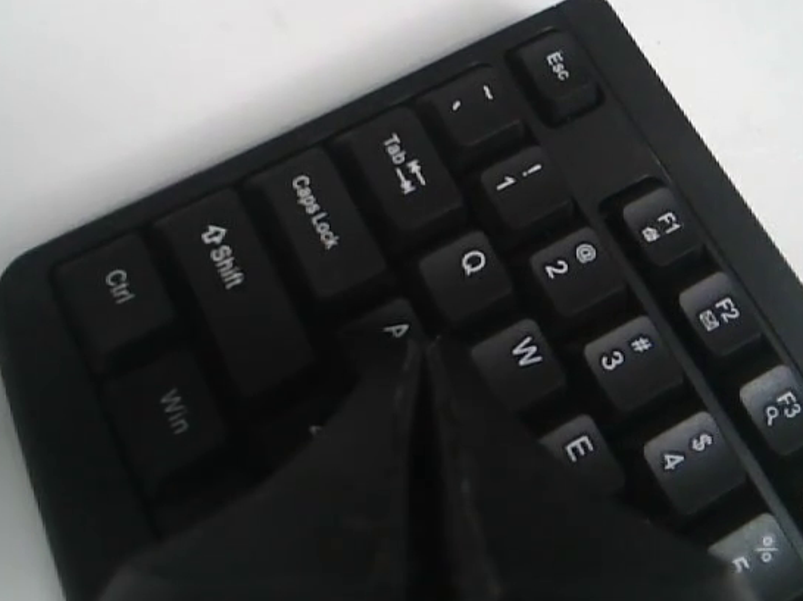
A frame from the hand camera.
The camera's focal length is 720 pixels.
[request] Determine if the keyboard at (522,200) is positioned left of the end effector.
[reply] no
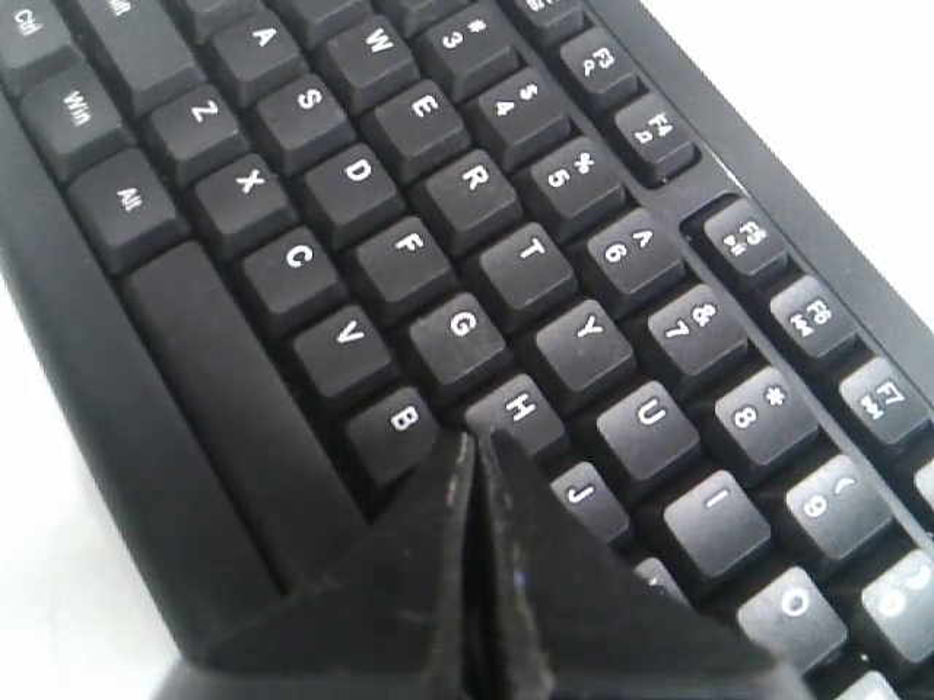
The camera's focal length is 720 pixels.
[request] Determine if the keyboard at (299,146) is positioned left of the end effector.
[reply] yes
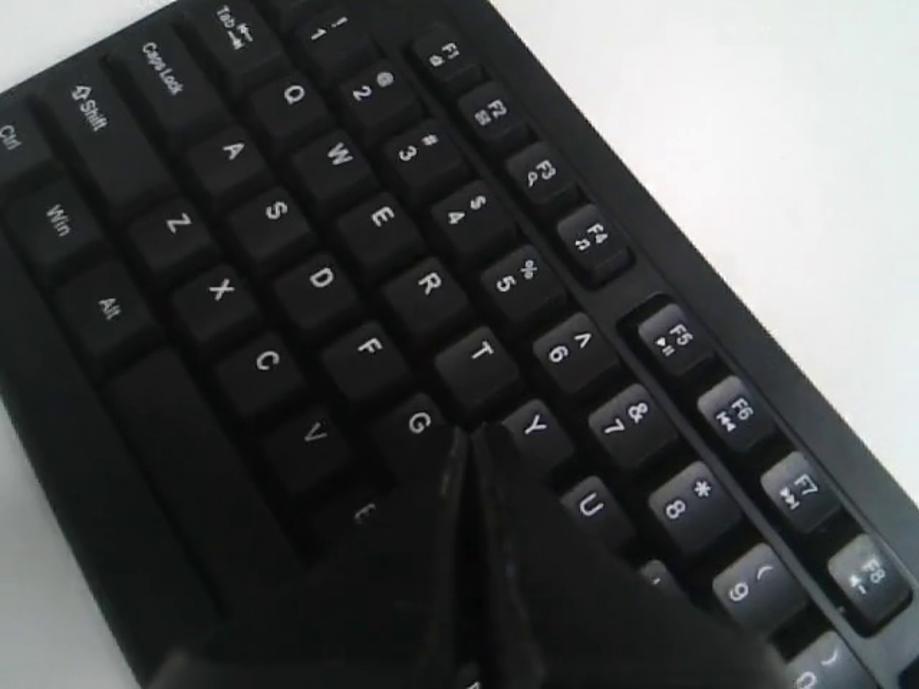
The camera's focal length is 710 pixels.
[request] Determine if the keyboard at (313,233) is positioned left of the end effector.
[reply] yes
